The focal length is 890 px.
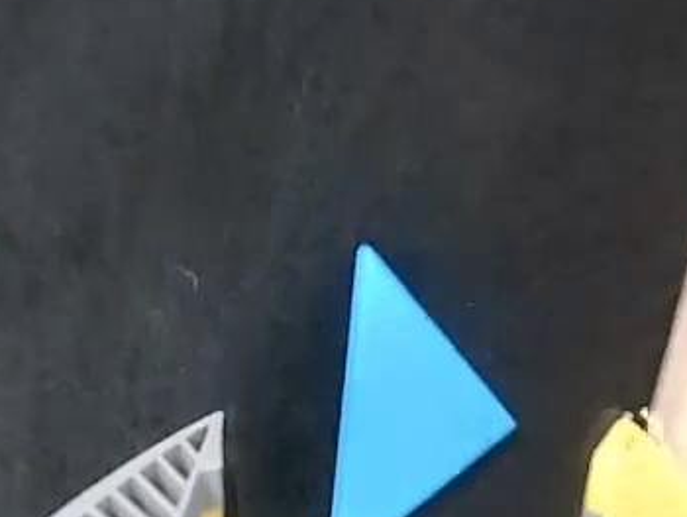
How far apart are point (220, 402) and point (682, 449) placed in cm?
6.9

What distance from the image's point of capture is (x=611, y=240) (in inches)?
5.36

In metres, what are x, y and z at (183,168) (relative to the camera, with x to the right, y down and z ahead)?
(-0.023, -0.013, 0.129)

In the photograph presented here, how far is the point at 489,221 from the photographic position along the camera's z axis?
134mm

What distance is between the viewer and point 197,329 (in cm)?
13.2

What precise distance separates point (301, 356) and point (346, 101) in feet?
0.125

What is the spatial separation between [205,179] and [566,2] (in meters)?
0.057

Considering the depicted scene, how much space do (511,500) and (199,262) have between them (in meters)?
0.061

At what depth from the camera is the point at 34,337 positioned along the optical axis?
13.0 cm

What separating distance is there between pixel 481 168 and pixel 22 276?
0.069 meters

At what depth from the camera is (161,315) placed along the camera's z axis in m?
0.132

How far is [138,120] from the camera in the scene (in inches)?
5.03

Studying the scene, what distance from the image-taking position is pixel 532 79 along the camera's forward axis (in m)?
0.132

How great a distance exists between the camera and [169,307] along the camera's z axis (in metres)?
0.131

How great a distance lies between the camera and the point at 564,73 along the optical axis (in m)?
0.133

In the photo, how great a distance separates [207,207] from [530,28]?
0.053 metres

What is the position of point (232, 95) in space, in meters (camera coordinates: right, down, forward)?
(-0.016, -0.023, 0.129)

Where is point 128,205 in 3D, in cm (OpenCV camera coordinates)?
(-3.1, -0.8, 12.9)
